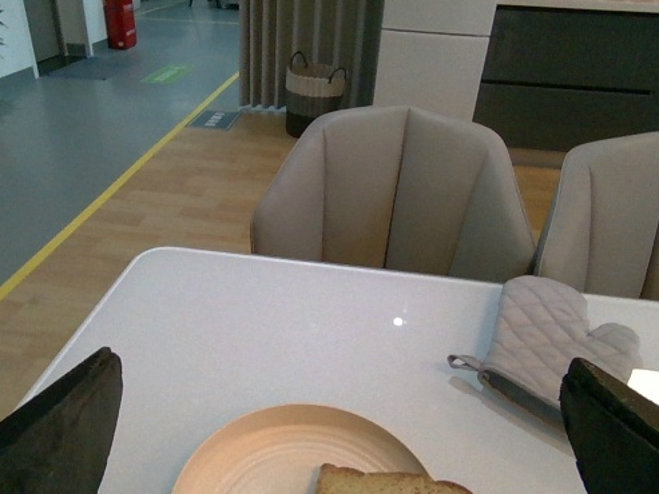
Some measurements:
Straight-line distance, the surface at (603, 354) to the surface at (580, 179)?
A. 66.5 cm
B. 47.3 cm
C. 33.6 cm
C
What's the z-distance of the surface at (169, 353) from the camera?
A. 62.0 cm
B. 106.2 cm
A
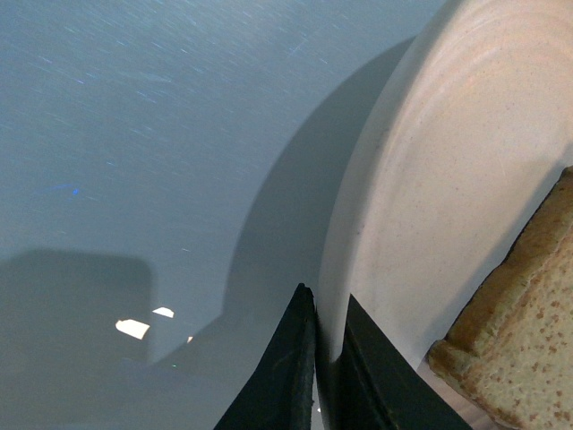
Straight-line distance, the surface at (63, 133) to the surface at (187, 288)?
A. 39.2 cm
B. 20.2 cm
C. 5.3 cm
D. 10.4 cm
C
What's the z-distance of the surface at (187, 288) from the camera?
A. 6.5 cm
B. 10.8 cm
B
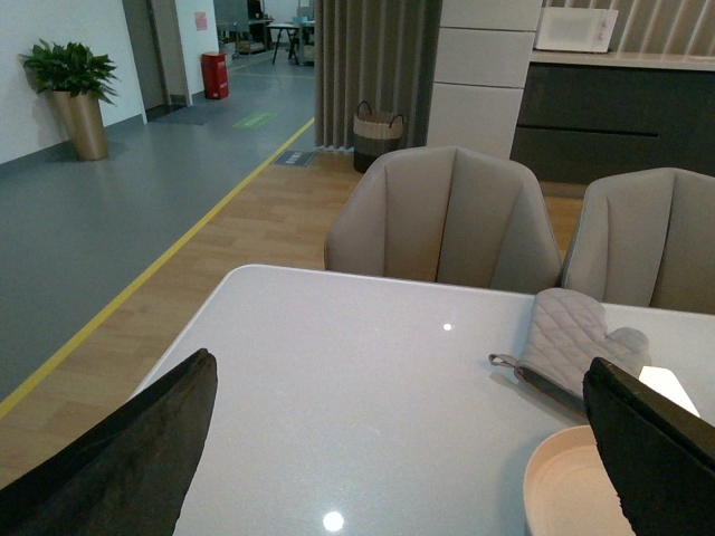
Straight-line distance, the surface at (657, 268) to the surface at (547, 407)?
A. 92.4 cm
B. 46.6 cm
B
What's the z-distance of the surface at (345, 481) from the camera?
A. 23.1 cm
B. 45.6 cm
B
